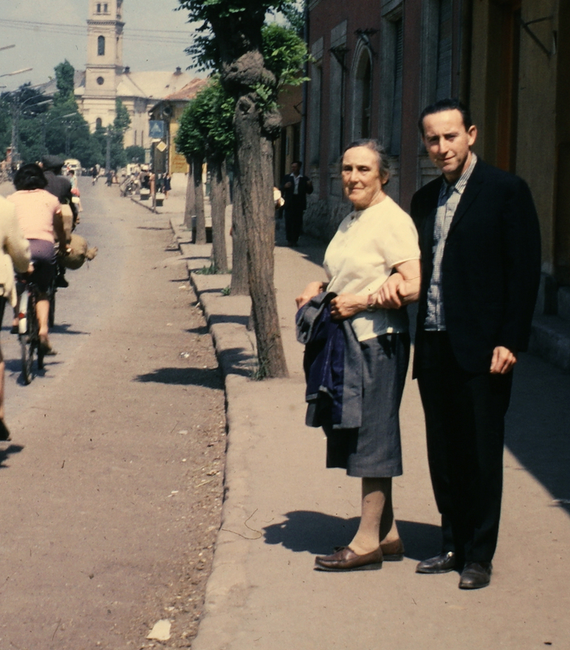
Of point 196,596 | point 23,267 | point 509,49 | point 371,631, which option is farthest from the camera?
point 509,49

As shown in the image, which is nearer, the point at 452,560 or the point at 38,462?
the point at 452,560

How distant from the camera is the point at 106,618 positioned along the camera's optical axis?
188 inches

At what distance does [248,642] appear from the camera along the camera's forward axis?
414cm

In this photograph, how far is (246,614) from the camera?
4428mm

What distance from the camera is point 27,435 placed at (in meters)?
8.03

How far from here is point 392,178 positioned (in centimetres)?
2042

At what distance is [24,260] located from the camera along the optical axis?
23.4ft

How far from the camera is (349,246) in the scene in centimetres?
472

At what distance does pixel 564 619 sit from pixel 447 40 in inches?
524

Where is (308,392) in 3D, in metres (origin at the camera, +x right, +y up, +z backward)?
(0.09, -0.26, -4.90)

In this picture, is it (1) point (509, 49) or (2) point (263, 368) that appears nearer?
(2) point (263, 368)

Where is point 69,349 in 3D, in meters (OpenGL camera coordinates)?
(-2.02, -0.22, -12.01)

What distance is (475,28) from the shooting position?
14.9 meters

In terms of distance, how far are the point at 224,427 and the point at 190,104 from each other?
17465 mm

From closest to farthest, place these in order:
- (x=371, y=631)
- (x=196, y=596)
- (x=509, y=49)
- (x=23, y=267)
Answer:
(x=371, y=631) → (x=196, y=596) → (x=23, y=267) → (x=509, y=49)

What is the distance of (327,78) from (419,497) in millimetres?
21608

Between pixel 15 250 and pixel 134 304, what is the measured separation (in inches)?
378

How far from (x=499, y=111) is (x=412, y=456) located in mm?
7892

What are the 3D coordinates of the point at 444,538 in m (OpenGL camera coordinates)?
(0.63, -0.83, -5.03)

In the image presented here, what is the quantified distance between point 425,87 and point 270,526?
42.1ft

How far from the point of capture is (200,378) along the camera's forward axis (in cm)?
1073

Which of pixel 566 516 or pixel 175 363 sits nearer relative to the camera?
pixel 566 516
